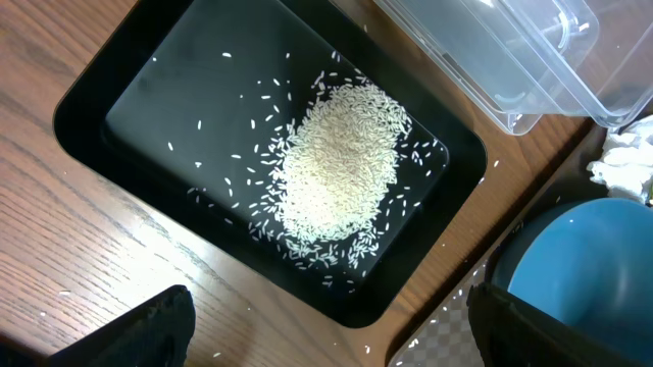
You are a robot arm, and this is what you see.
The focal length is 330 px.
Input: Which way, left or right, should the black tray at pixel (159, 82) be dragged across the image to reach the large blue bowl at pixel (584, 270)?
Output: right
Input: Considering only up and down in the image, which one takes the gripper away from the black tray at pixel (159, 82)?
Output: down
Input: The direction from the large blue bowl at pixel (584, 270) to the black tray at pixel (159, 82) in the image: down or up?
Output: up
